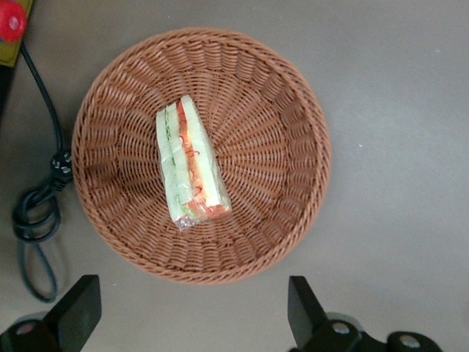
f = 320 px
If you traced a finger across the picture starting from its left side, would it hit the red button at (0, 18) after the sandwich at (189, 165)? No
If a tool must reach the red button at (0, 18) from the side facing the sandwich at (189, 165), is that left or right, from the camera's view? Right
